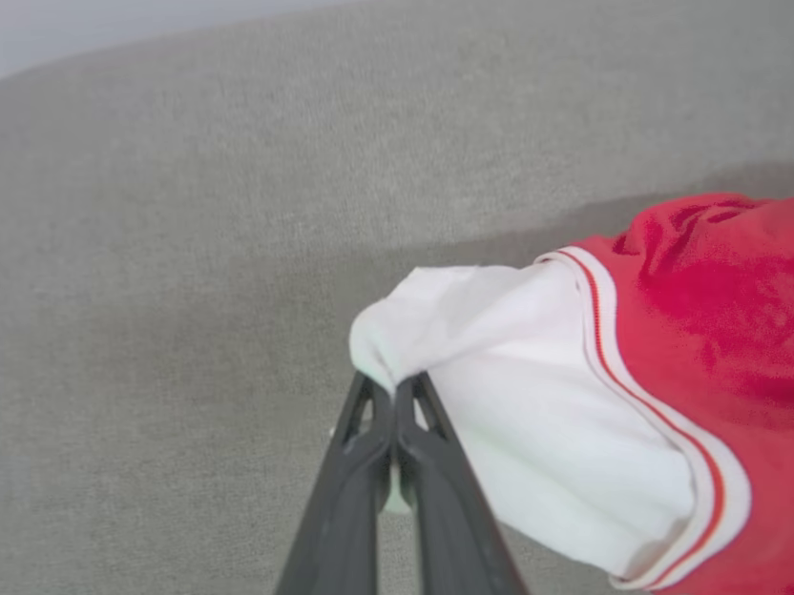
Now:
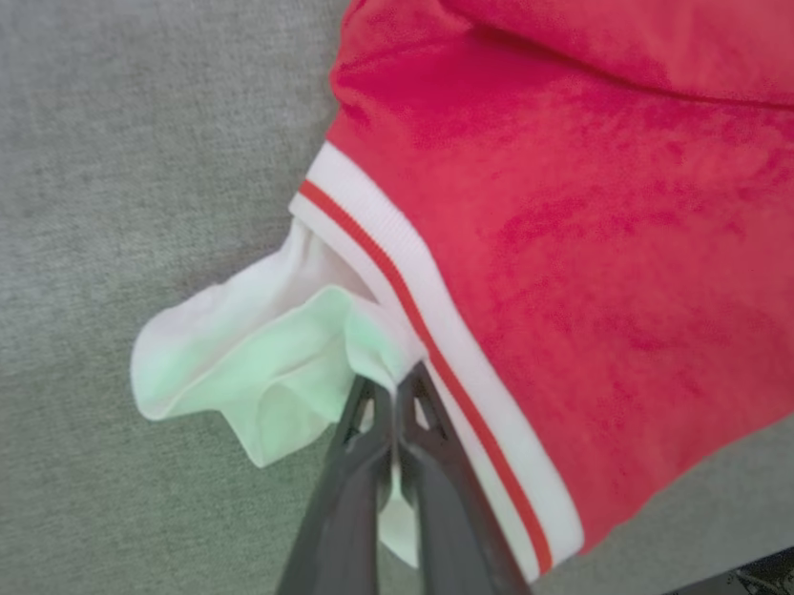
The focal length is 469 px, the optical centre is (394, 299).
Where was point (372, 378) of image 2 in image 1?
on the gripper
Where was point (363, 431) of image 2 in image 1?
on the gripper
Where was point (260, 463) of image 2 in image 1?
out of view
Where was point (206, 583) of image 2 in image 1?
out of view
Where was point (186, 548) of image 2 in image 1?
out of view
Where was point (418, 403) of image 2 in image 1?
on the gripper
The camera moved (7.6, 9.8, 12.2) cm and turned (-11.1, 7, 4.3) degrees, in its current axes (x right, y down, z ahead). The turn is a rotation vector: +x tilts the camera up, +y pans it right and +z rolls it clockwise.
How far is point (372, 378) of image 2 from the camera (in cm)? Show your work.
In image 1: it moves with the camera, so can't triangulate
Depth: about 9.9 cm
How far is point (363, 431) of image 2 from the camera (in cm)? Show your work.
In image 1: it moves with the camera, so can't triangulate
Depth: about 8.5 cm
